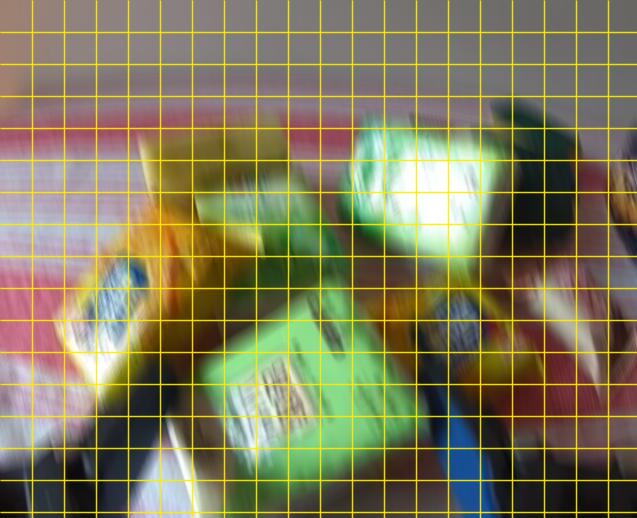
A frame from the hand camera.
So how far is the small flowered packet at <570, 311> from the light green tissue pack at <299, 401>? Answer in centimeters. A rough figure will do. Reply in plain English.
The light green tissue pack at <299, 401> lies at a distance from the small flowered packet at <570, 311> of about 12 cm.

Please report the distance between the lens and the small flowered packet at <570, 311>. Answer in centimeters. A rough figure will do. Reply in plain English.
From the lens, the small flowered packet at <570, 311> is about 14 cm away.

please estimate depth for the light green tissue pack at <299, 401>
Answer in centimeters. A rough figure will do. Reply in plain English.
As far as I can tell, the light green tissue pack at <299, 401> is 10 cm from the camera.

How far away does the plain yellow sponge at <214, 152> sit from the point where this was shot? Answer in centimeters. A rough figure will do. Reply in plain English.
The z-distance from the camera to the plain yellow sponge at <214, 152> is 17 cm.

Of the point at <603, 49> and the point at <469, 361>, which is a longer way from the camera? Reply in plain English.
In terms of distance to the camera, between the point at <603, 49> and the point at <469, 361> the larger belongs to the point at <603, 49>.

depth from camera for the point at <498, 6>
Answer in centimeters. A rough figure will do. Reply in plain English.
The point at <498, 6> has a depth from the camera of 29 cm.

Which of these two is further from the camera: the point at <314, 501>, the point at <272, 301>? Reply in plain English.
Of the point at <314, 501> and the point at <272, 301>, the more distant from the viewpoint is the point at <272, 301>.

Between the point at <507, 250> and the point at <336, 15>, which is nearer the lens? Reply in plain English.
The nearer to the camera, of the point at <336, 15> and the point at <507, 250>, is the point at <507, 250>.

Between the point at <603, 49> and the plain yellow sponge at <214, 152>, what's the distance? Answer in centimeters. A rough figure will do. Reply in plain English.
Taking depth into account, the point at <603, 49> and the plain yellow sponge at <214, 152> are 41 cm apart.

